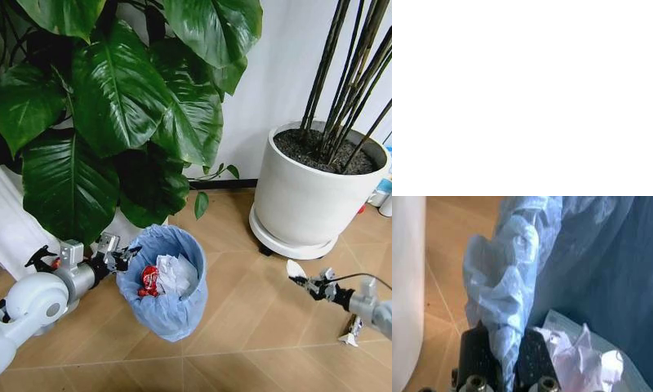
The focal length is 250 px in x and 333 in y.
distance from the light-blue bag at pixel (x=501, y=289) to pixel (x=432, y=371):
15.7 inches.
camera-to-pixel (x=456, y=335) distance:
19.8 inches.
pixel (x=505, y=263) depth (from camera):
4.3 inches.
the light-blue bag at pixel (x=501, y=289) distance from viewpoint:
4.1 inches.
